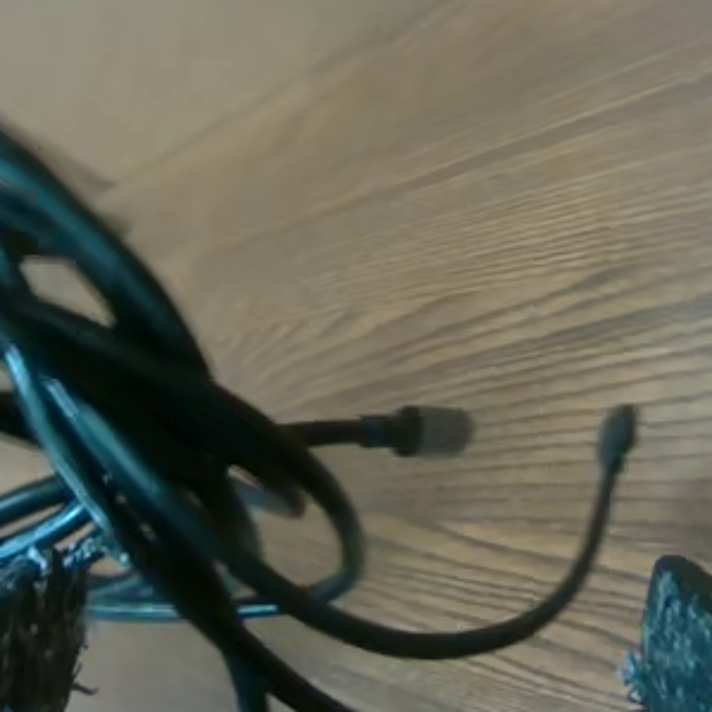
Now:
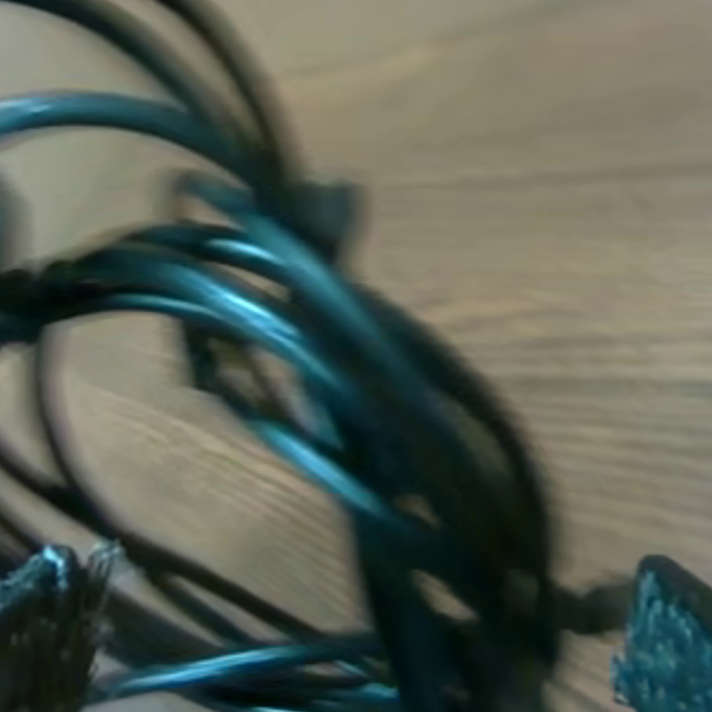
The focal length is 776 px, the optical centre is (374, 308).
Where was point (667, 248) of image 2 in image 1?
[528, 216]
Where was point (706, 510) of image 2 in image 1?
[595, 439]
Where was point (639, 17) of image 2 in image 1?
[472, 14]
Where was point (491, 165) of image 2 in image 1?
[373, 179]
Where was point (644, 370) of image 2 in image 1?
[527, 330]
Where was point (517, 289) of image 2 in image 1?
[414, 286]
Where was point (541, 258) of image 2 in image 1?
[428, 253]
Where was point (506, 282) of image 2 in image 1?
[403, 282]
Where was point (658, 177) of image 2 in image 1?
[510, 154]
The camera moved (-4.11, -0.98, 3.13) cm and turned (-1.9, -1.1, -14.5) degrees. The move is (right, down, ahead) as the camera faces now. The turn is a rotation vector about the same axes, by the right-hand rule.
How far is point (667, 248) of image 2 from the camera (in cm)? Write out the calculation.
Same point in image 1: (528, 216)
Lens distortion: small
Corrected for the turn = (528, 216) rotated by (1.9, 1.1, 14.5) degrees = (566, 233)
Parallax in x = 566 - 667 = -101 px
Pixels from centre = 566 - 374 = 192 px
Depth = (focal length * move right - pixels from centre * move ahead) / parallax = (776 * (-4.11) - 192 * 3.13) / (-101) = (-3189.36 - 600.96) / (-101) = -3790.32 / (-101) = 37.5 cm
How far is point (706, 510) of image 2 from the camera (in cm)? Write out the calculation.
Same point in image 1: (595, 439)
Lens distortion: small
Corrected for the turn = (595, 439) rotated by (1.9, 1.1, 14.5) degrees = (573, 466)
Parallax in x = 573 - 706 = -133 px
Pixels from centre = 573 - 374 = 199 px
Depth = (focal length * move right - pixels from centre * move ahead) / parallax = (776 * (-4.11) - 199 * 3.13) / (-133) = (-3189.36 - 622.87) / (-133) = -3812.23 / (-133) = 28.7 cm
